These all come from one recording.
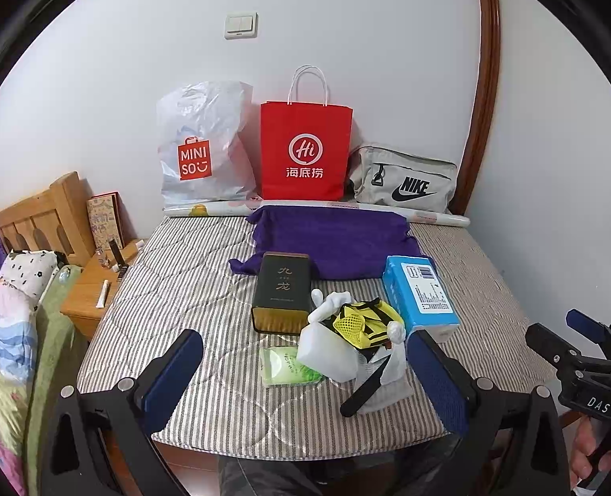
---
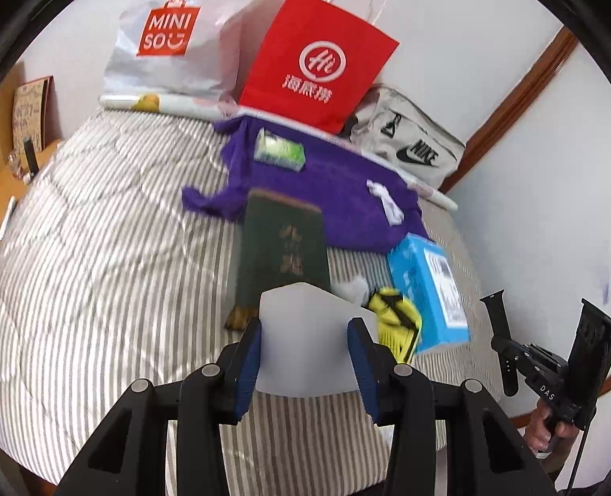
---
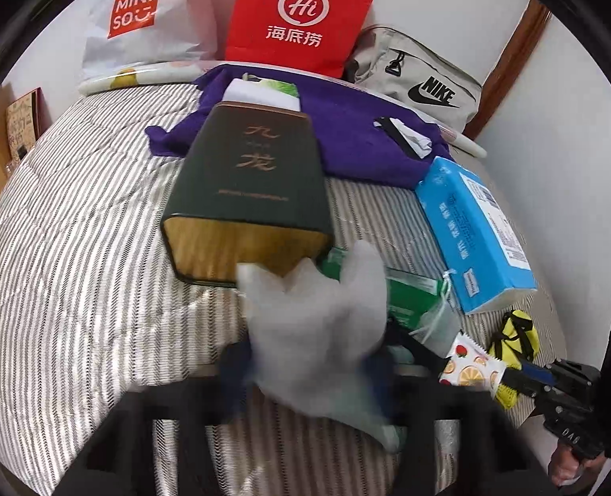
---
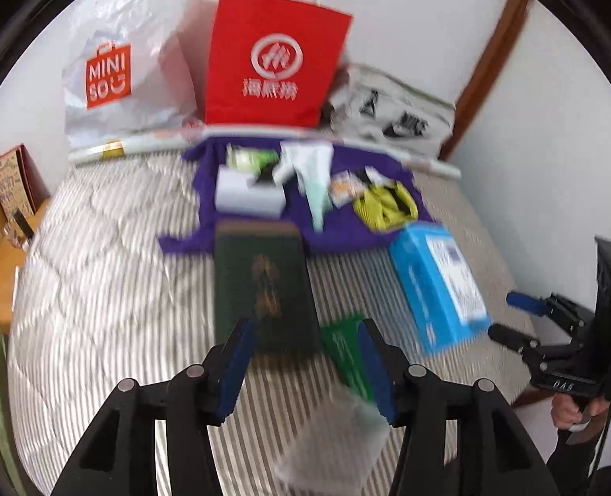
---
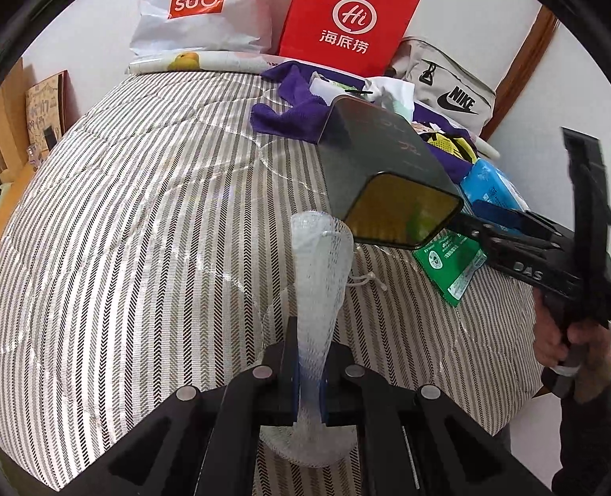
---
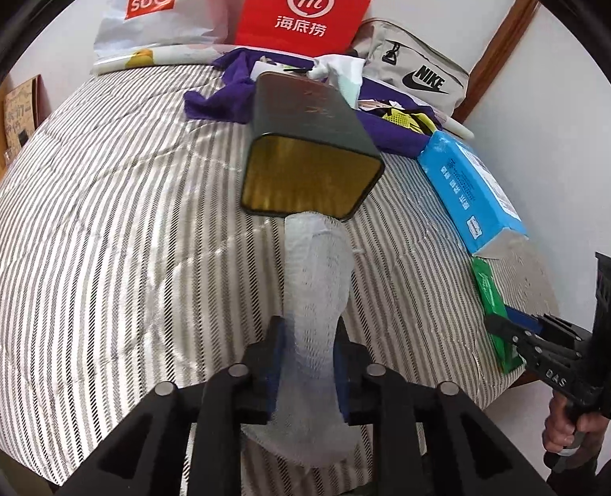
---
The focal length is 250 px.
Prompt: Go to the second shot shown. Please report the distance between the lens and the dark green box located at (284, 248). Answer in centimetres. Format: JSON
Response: {"estimate_cm": 19.6}

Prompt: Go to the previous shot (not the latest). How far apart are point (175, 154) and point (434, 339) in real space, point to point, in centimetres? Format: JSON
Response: {"estimate_cm": 24.7}

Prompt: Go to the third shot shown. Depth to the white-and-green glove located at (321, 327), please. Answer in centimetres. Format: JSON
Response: {"estimate_cm": 10.1}

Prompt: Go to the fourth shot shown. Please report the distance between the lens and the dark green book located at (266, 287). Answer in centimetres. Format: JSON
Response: {"estimate_cm": 18.2}

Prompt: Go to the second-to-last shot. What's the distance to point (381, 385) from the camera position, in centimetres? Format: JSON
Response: {"estimate_cm": 6.7}

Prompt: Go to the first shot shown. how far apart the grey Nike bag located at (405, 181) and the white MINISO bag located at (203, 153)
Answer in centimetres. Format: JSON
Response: {"estimate_cm": 53.1}

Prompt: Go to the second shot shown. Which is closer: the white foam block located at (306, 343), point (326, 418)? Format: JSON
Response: {"estimate": "white foam block located at (306, 343)"}

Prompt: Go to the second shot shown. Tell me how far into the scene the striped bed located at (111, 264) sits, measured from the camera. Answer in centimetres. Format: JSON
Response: {"estimate_cm": 17.5}

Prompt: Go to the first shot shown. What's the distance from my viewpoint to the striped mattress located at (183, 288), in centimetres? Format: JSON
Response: {"estimate_cm": 40.1}

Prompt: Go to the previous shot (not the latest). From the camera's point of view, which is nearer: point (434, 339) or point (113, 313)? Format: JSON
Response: {"estimate": "point (113, 313)"}

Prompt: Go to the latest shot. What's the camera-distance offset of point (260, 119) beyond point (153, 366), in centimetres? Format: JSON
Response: {"estimate_cm": 2.8}

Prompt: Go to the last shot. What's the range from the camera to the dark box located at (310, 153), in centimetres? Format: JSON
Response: {"estimate_cm": 12.3}

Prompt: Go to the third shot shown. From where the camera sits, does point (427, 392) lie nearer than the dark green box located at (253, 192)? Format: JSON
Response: {"estimate": true}

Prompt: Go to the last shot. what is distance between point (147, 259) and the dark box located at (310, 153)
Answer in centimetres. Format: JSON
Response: {"estimate_cm": 10.8}

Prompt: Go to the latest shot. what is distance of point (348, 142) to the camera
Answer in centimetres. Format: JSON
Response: {"estimate_cm": 12.7}

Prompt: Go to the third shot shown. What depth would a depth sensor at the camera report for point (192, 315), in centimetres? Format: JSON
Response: {"estimate_cm": 12.5}

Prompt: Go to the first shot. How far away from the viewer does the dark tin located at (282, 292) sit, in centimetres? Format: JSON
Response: {"estimate_cm": 33.2}

